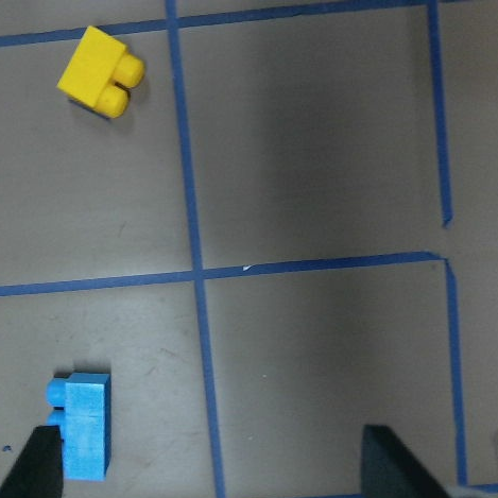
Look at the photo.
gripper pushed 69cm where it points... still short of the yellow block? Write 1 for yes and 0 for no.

0

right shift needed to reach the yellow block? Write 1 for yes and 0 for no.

0

